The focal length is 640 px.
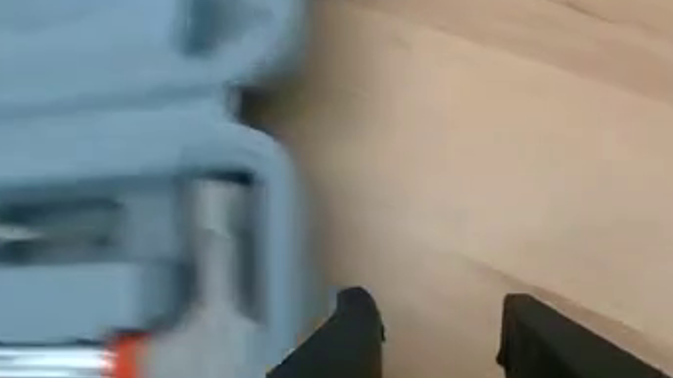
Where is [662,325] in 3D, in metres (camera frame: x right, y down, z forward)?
(0.062, 0.026, 0.117)

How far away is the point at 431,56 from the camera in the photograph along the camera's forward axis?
0.14 m

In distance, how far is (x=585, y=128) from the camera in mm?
128

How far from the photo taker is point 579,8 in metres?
0.13

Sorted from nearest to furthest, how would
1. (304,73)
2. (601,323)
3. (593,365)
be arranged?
(593,365) < (601,323) < (304,73)

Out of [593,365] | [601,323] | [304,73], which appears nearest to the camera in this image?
[593,365]

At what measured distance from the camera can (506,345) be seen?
0.332ft

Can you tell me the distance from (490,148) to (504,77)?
1.6 centimetres

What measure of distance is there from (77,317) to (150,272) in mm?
19

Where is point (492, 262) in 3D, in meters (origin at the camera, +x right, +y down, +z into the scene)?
(0.032, 0.015, 0.129)

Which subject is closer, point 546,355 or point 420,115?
point 546,355

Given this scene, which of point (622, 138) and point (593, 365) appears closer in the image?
point (593, 365)

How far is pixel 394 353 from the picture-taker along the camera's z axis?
0.13m

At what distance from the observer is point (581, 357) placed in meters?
0.08

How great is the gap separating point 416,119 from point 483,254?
33 mm

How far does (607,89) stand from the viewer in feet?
0.42

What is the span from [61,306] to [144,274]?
0.068 feet

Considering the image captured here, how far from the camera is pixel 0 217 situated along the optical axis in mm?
152

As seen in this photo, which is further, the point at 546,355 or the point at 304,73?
the point at 304,73

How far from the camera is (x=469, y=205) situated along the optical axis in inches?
5.23

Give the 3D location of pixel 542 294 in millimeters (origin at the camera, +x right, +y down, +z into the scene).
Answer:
(41, 21, 124)

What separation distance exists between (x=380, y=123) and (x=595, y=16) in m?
0.05

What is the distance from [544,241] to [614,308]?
1.9 cm
